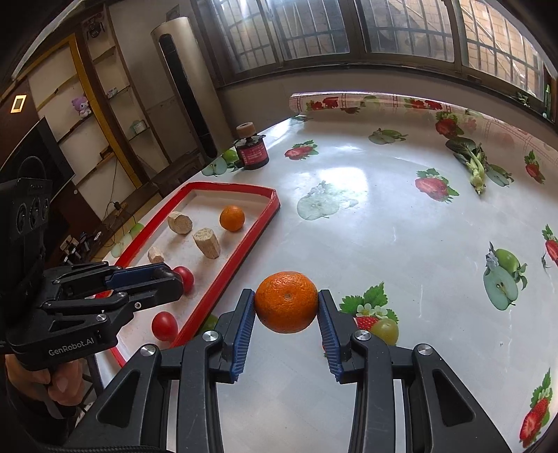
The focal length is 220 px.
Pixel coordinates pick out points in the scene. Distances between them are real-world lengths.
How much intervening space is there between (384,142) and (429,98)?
0.897 meters

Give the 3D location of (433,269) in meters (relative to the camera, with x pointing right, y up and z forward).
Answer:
(0.158, -0.031, 0.187)

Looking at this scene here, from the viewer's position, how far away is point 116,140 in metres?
1.323

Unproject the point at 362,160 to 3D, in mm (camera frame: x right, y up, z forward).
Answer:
(140, 143, 348)

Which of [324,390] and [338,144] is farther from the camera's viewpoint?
[338,144]

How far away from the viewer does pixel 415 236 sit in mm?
220

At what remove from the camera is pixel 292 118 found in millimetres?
549

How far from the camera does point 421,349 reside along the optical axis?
0.064 m

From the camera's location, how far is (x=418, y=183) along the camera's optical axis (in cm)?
27.8

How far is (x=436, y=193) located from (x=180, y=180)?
1585mm

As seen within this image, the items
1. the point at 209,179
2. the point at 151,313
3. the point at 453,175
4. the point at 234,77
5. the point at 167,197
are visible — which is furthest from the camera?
the point at 234,77

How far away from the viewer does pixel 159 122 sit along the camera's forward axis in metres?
1.555

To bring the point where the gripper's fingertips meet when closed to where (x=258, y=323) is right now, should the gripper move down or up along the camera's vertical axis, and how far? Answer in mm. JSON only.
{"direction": "down", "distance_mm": 46}

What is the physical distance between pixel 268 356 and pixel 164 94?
2222mm

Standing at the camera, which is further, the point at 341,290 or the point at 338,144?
the point at 338,144

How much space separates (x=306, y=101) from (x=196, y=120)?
156.7cm

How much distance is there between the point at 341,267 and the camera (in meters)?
0.220

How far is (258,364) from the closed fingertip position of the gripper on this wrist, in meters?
0.092

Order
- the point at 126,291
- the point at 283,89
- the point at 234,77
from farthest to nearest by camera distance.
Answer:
the point at 234,77 → the point at 283,89 → the point at 126,291

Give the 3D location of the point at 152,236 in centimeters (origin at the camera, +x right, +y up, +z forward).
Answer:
(-23.2, 0.7, 32.7)

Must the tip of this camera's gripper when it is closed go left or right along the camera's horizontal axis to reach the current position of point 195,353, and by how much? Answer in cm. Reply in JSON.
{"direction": "left", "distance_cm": 3.4}

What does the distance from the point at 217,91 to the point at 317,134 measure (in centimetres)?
185.4

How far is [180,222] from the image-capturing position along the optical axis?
303 millimetres

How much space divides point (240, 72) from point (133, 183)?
1496mm

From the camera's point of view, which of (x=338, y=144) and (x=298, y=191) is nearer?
(x=298, y=191)

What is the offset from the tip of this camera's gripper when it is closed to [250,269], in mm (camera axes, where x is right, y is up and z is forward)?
(-41, 2, 119)

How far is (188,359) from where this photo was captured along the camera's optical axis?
0.205 feet
